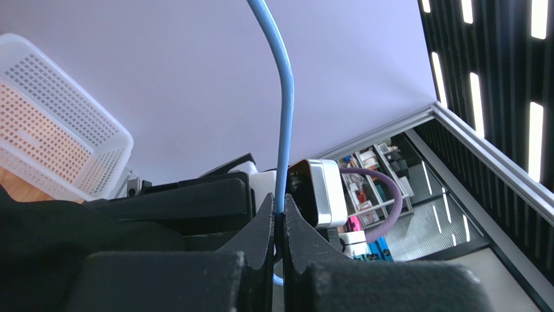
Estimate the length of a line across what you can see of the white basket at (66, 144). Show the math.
Actual span ≈ 25.0 cm
Edges: (6, 169), (79, 86)
Apparent span = √((79 − 6)² + (169 − 86)²) = 111 px
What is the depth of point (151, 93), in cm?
73.3
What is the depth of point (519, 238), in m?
3.265
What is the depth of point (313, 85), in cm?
74.9
